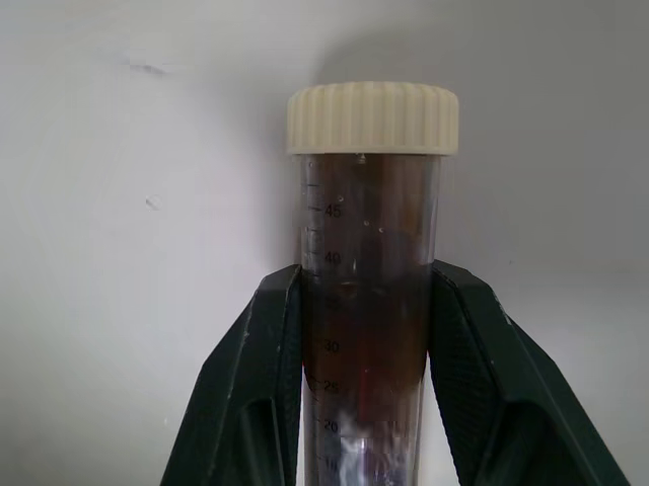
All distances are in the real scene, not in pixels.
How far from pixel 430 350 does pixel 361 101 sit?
0.055 meters

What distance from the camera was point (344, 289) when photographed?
7.6 centimetres

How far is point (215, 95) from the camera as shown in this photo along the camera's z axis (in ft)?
0.315

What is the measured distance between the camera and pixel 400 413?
0.272ft

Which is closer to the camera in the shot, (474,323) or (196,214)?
(474,323)

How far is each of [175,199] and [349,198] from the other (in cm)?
5.1

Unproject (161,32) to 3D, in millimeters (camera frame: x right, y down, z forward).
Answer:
(-37, -50, 94)

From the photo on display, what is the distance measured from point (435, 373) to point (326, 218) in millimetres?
41

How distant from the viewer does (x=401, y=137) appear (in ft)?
0.230

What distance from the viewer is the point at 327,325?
7.9 centimetres

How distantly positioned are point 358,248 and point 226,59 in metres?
0.057

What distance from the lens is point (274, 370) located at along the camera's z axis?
0.202ft

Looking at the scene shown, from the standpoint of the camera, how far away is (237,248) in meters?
0.104

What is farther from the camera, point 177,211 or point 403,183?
point 177,211

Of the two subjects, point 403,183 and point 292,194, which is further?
point 292,194

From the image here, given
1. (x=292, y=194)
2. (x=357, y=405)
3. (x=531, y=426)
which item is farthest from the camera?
(x=292, y=194)

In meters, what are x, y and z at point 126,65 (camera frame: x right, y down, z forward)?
(-0.047, -0.043, 0.095)

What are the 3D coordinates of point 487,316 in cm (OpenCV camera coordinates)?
(2.9, 1.3, 6.8)

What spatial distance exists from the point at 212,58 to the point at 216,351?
2.70 inches

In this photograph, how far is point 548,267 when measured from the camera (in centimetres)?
9.8

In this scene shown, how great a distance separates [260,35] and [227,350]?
71 millimetres

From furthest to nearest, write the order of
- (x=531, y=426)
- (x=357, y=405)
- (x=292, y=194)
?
(x=292, y=194)
(x=357, y=405)
(x=531, y=426)

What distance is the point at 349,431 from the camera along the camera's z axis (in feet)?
0.272
